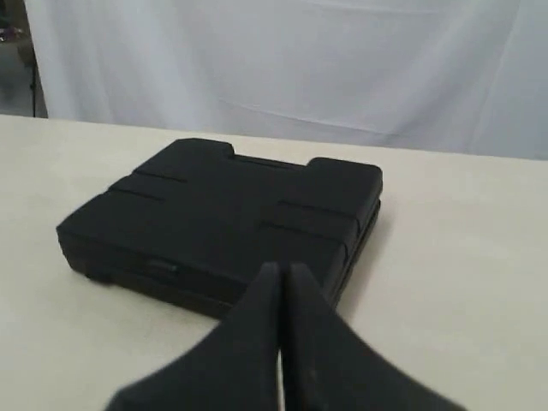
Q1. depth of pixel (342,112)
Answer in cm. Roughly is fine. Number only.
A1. 102

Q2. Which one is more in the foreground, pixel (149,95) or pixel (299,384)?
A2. pixel (299,384)

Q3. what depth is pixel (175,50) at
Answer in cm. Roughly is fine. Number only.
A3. 101

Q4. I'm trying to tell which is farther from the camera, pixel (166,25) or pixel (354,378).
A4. pixel (166,25)

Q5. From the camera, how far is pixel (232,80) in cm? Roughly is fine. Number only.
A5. 103

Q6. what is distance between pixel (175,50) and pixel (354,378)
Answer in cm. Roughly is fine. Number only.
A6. 104

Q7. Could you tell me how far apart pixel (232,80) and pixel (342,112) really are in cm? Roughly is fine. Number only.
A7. 28

